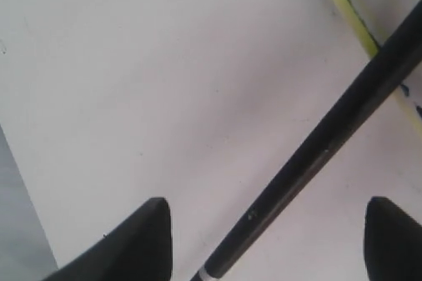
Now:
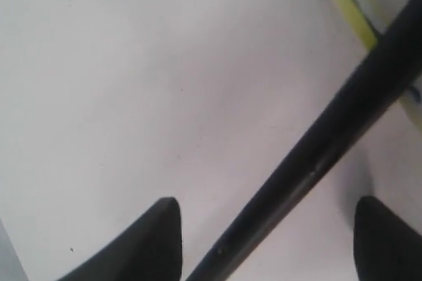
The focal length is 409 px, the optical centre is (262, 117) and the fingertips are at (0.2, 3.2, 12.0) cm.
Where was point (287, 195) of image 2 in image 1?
[306, 169]
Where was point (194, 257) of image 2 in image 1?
[228, 223]
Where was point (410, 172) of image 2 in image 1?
[400, 152]
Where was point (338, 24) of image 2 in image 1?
[347, 38]
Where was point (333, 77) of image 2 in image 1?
[341, 78]
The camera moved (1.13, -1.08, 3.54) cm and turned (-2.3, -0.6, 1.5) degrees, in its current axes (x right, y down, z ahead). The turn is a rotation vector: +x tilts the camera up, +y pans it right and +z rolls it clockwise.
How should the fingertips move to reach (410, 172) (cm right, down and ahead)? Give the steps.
In image 1: (400, 152)
Lens distortion: small
Without the rotation = (400, 152) rotated by (2.3, 0.6, -1.5) degrees = (405, 132)
Parallax in y = 132 − 172 = -40 px
Pixels from centre = 132 − 117 = 15 px
Depth = (focal length × move down − pixels from centre × move ahead) ÷ parallax = (409 × (-1.08) − 15 × 3.54) ÷ (-40) = (-441.72 − 53.1) ÷ (-40) = -494.82 ÷ (-40) = 12.4 cm
Right of the camera = (x − centre x) × depth ÷ focal length = (410 − 262) × 12.4 ÷ 409 = 4.5 cm
Down from the camera = (y − centre y) × depth ÷ focal length = (172 − 117) × 12.4 ÷ 409 = 1.7 cm
From the fingertips = (right, down, depth) − fingertips = (4.5, 1.7, 12.4) − (0.2, 3.2, 12.0) = (4.3, -1.5, 0.4) cm
Would closing now pinch that exact spot? maybe
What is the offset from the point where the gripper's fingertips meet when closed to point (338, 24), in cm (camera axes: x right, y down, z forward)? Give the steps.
In image 1: (347, 38)
Lens distortion: small
Without the rotation = (347, 38) rotated by (2.3, 0.6, -1.5) degrees = (350, 18)
Parallax in x = 350 − 338 = 12 px
Pixels from centre = 350 − 262 = 88 px
Depth = (focal length × move right − pixels from centre × move ahead) ÷ parallax = (409 × 1.13 − 88 × 3.54) ÷ 12 = (462.17 − 311.52) ÷ 12 = 150.65 ÷ 12 = 12.6 cm
Right of the camera = (x − centre x) × depth ÷ focal length = (338 − 262) × 12.6 ÷ 409 = 2.3 cm
Down from the camera = (y − centre y) × depth ÷ focal length = (24 − 117) × 12.6 ÷ 409 = -2.9 cm
From the fingertips = (right, down, depth) − fingertips = (2.3, -2.9, 12.6) − (0.2, 3.2, 12.0) = (2.1, -6.1, 0.6) cm
Would closing now pinch that exact spot? no
